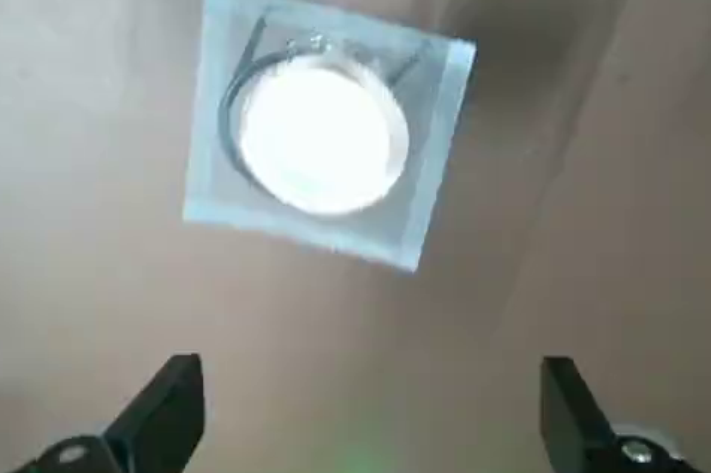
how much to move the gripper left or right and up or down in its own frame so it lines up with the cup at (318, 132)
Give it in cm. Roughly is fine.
To center the cup at (318, 132) on the tool axis, the gripper moves 4 cm to the left and 5 cm up.
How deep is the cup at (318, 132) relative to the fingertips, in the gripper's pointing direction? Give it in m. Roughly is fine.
The approach depth from the fingertips to the cup at (318, 132) is about 0.14 m.
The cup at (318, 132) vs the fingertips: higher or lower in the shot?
In the shot, the cup at (318, 132) appears higher than the fingertips.
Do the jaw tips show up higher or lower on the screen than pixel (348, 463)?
The jaw tips are higher in the photo.
